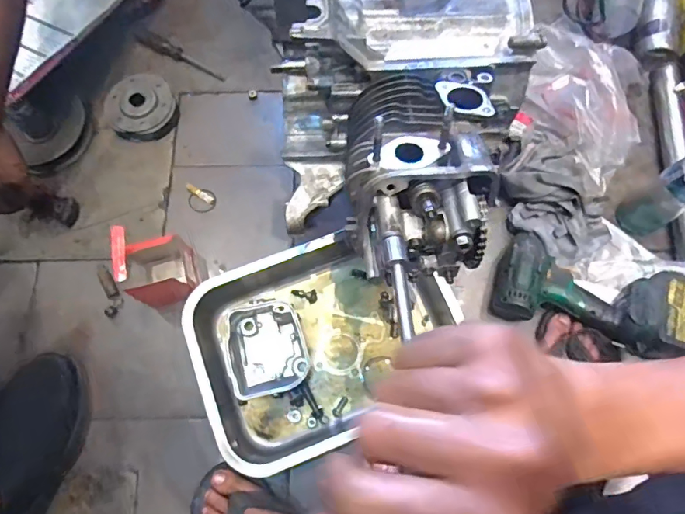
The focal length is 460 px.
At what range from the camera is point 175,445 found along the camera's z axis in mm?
628

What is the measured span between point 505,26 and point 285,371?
493mm

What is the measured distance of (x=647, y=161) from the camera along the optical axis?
0.763 m

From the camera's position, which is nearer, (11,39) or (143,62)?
(11,39)

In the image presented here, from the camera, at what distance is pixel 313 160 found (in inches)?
19.27

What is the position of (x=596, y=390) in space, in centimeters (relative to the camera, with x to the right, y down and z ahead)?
(10.8, 5.7, 19.6)

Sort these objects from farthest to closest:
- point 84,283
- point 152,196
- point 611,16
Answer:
point 611,16 → point 152,196 → point 84,283

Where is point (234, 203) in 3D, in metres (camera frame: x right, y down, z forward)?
(-0.172, -0.084, 0.734)

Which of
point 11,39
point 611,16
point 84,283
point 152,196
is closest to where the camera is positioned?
point 11,39

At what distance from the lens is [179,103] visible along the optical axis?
2.606 ft

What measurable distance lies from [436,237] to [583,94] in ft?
1.588

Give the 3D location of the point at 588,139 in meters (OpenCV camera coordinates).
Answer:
(0.364, -0.174, 0.685)

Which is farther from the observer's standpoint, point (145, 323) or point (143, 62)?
point (143, 62)

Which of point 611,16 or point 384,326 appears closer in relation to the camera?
point 384,326

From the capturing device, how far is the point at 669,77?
78.9 centimetres

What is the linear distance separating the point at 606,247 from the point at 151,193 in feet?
2.380

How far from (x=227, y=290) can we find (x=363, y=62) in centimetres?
38.3

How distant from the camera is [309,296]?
0.690 m

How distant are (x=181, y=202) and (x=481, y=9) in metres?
0.516

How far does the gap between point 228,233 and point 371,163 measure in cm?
43.2

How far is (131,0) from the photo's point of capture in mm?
807

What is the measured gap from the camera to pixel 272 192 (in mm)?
732

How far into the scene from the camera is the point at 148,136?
30.25 inches
